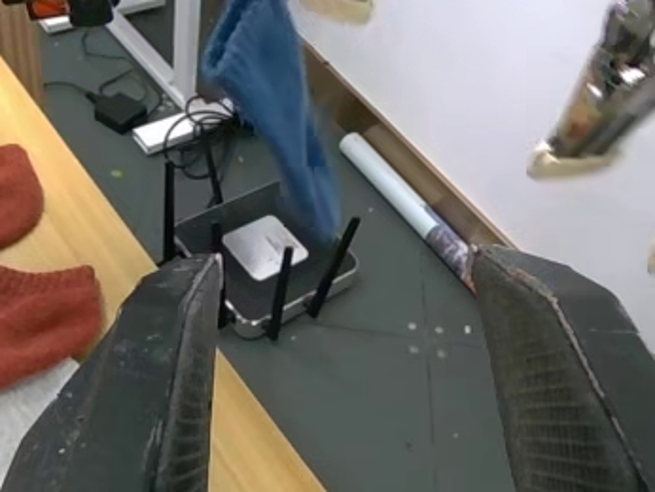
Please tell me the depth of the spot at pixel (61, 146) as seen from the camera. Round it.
around 17 in

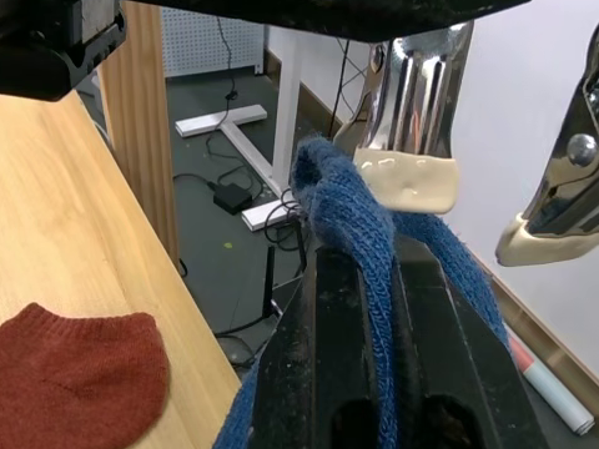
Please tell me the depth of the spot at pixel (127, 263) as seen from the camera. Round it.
around 13 in

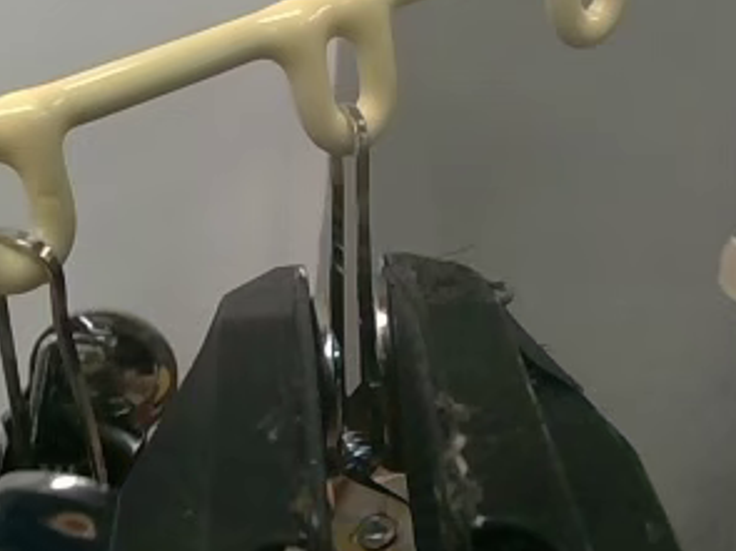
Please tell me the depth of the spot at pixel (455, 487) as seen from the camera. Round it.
around 3 in

